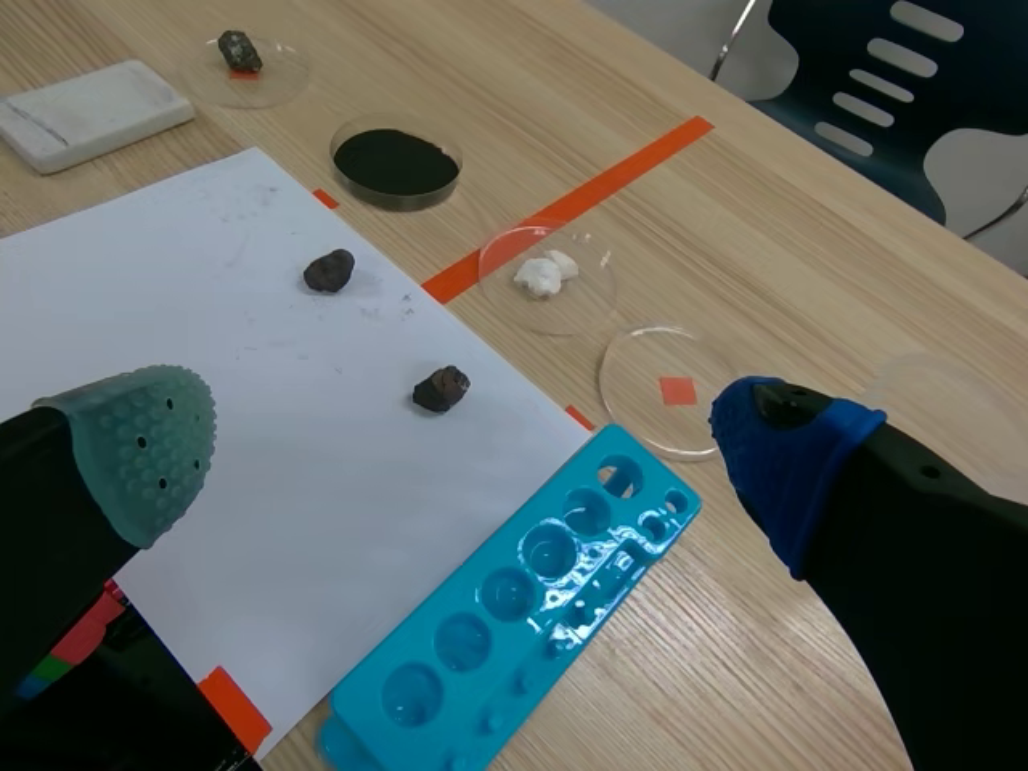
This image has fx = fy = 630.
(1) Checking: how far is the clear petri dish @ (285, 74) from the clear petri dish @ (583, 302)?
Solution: The actual distance between the clear petri dish @ (285, 74) and the clear petri dish @ (583, 302) is close to 28.9 centimeters.
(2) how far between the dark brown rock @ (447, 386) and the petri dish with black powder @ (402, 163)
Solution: The direct distance between the dark brown rock @ (447, 386) and the petri dish with black powder @ (402, 163) works out to 19.4 centimeters.
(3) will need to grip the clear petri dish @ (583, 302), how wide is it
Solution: A gripper closing on the clear petri dish @ (583, 302) needs an opening of about 9.1 centimeters.
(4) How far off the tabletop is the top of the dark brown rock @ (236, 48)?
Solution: Measured up from the tabletop, the highest point of the dark brown rock @ (236, 48) is at 1.9 centimeters.
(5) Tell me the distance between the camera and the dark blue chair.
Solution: The distance from the camera to the dark blue chair is 104.5 centimeters.
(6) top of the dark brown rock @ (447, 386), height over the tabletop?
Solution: Measured up from the tabletop, the highest point of the dark brown rock @ (447, 386) is at 2.1 centimeters.
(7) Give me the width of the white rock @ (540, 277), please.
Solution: Edge to edge, the white rock @ (540, 277) spans 2.8 centimeters.
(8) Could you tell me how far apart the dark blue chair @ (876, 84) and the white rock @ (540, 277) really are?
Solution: The white rock @ (540, 277) lies at a distance from the dark blue chair @ (876, 84) of about 98.0 centimeters.
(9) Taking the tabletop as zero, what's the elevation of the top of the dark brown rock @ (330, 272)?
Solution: The top of the dark brown rock @ (330, 272) is 1.9 centimeters above the tabletop.
